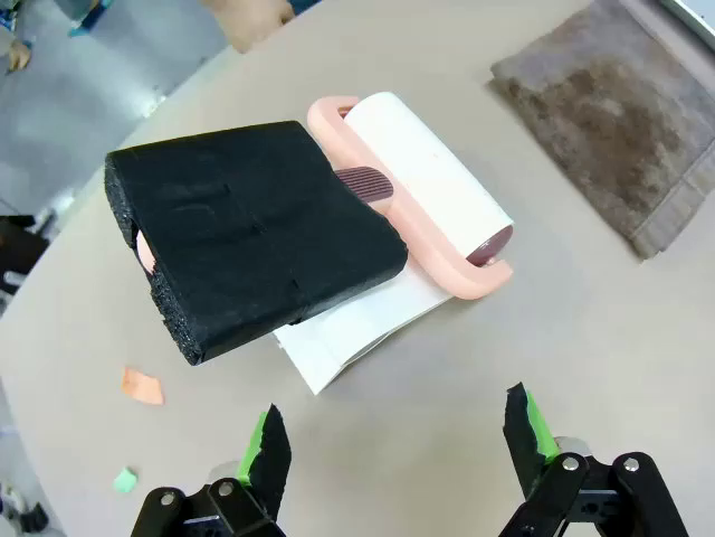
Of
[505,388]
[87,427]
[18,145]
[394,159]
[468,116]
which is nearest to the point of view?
[394,159]

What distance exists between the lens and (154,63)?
58.13 inches

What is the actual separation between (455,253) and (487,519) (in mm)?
166

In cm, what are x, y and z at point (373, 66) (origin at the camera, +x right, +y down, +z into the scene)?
(1.2, -15.4, 27.3)

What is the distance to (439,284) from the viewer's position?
0.18 meters

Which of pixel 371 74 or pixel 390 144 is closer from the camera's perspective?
pixel 390 144

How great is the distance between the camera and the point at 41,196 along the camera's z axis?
151.3cm

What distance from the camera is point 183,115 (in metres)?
0.30

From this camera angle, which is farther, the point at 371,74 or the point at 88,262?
the point at 88,262

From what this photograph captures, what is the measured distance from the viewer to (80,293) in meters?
0.30

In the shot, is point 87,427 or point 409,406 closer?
point 409,406

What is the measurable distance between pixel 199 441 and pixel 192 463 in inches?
0.76

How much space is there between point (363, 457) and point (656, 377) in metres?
0.19

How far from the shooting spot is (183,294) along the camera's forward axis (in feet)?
0.34

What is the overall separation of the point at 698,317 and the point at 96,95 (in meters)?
2.16

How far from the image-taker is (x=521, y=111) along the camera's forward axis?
24.4 centimetres

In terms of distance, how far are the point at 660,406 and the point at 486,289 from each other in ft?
0.51

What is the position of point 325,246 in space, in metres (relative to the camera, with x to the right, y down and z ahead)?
(-0.011, -0.009, 0.134)

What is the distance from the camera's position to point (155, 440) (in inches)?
10.24

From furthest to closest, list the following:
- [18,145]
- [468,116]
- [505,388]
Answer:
[18,145], [468,116], [505,388]

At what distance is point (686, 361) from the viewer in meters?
0.20

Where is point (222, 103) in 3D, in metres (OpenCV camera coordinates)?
(-0.109, -0.138, 0.295)

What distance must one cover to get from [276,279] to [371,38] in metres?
0.25
